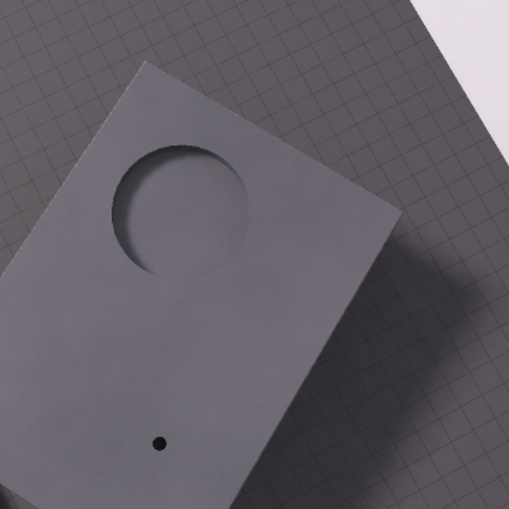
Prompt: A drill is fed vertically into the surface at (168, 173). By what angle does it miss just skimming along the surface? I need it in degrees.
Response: 90

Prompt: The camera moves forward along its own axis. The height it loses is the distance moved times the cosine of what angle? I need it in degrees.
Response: 11

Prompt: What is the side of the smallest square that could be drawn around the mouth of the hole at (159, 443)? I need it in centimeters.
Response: 0.5

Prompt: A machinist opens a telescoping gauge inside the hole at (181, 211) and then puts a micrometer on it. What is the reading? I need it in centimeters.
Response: 4.8

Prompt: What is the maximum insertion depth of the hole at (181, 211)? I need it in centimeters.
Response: 0.6

